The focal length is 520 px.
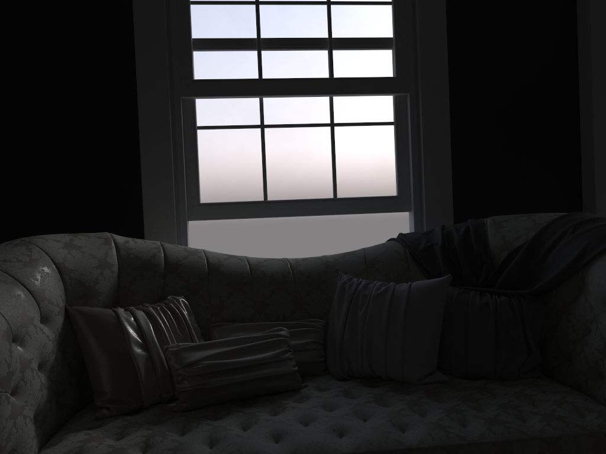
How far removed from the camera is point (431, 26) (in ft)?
10.4

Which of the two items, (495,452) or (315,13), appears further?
(315,13)

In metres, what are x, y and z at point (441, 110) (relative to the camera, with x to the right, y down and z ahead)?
(0.84, -0.77, 3.18)

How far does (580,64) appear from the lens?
3.38 m

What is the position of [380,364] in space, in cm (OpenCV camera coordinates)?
(32, 53, 219)

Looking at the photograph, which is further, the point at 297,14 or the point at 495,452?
the point at 297,14

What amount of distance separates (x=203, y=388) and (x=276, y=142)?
5.53 feet

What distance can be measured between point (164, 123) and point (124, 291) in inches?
42.9

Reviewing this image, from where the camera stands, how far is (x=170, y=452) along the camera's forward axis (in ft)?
5.34

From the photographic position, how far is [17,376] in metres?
1.68

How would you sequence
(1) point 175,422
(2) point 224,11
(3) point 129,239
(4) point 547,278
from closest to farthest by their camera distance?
(1) point 175,422, (4) point 547,278, (3) point 129,239, (2) point 224,11

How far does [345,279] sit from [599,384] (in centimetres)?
110

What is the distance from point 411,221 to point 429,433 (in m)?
1.74

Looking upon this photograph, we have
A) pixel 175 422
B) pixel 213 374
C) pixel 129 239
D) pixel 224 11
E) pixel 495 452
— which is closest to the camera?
pixel 495 452

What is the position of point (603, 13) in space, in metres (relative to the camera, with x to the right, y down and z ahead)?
(1.88, -1.40, 3.28)

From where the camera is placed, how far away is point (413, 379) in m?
2.14

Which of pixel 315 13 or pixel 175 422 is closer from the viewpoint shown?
pixel 175 422

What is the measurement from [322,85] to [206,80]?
0.68 m

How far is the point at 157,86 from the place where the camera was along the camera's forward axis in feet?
9.83

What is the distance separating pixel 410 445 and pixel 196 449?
2.21 ft

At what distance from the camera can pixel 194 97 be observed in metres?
3.06

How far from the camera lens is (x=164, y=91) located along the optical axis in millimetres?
3000

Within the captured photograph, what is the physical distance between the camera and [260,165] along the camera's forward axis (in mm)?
3177
